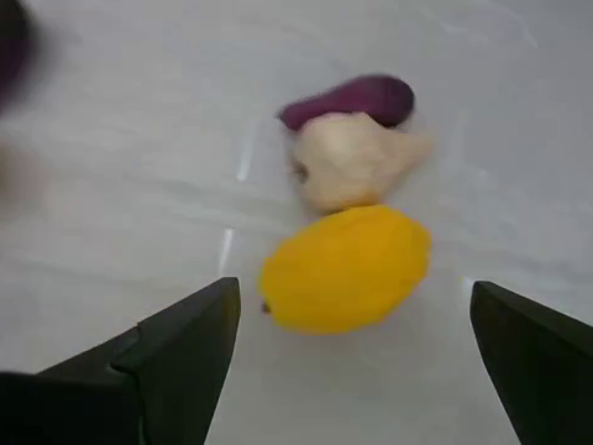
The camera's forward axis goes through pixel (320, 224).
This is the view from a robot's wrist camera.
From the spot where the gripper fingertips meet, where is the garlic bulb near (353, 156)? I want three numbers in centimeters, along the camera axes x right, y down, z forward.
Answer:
(0.3, -4.7, 5.3)
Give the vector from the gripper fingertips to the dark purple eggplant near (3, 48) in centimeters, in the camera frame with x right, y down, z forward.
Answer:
(-15.3, -9.7, 6.8)
